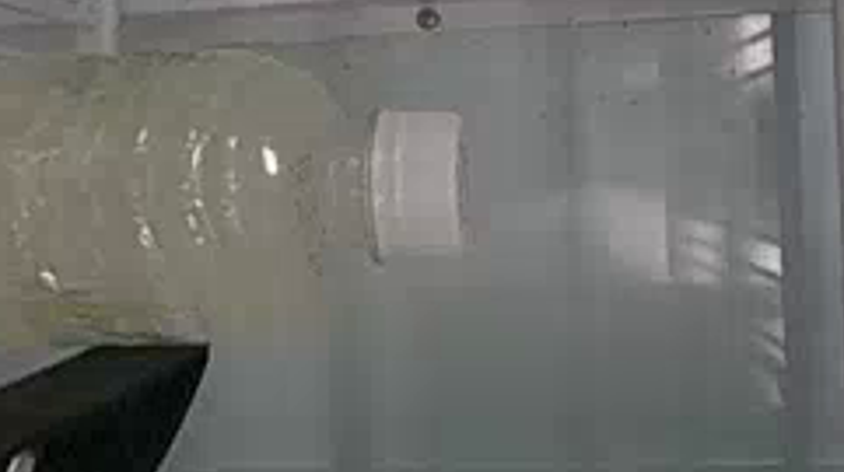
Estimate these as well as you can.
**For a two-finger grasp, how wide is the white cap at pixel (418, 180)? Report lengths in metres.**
0.017 metres

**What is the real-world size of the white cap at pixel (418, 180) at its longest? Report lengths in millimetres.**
27 millimetres

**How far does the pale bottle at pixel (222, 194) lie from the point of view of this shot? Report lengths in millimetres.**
142 millimetres

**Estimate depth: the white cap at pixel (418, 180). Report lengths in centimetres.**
14.5 centimetres

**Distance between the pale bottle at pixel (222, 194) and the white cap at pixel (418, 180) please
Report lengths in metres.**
0.037 metres

